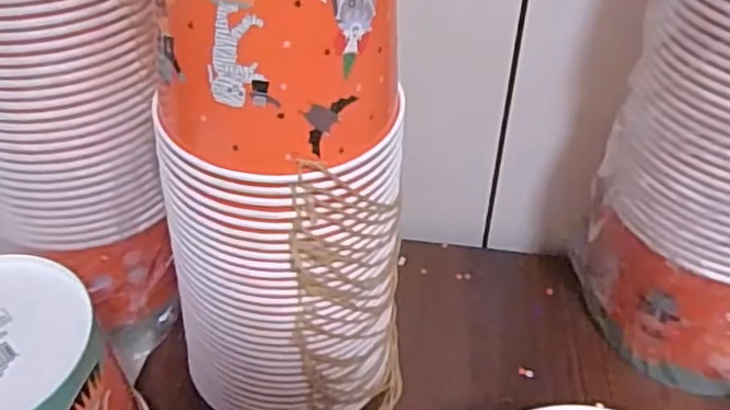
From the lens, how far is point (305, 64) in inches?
13.70

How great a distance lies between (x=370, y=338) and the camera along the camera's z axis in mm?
513

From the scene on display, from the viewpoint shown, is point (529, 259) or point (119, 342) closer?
point (119, 342)

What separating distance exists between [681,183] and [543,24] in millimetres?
169

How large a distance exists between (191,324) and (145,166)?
0.425 ft

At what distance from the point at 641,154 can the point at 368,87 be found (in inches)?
8.56

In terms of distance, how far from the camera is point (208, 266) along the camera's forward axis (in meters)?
0.467

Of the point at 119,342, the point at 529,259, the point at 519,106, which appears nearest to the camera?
the point at 119,342

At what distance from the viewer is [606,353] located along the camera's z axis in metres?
0.616

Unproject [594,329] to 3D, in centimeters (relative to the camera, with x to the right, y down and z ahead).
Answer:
(19.0, 10.3, 63.3)

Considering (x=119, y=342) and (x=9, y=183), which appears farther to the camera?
(x=119, y=342)

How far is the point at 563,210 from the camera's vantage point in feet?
2.202

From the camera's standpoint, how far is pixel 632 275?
0.547 m

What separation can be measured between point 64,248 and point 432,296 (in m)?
0.329

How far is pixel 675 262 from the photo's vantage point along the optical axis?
497 mm

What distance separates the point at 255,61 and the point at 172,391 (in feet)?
1.073

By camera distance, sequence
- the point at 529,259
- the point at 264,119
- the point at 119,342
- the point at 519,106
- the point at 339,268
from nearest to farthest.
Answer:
the point at 264,119 → the point at 339,268 → the point at 119,342 → the point at 519,106 → the point at 529,259

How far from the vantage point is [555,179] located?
659 millimetres

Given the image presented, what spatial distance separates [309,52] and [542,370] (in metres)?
0.371

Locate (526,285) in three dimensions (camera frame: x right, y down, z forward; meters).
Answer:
(0.143, 0.071, 0.672)

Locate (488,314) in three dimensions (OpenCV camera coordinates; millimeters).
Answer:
(104, 94, 642)

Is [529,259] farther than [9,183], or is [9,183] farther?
[529,259]

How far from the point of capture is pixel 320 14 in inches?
13.20
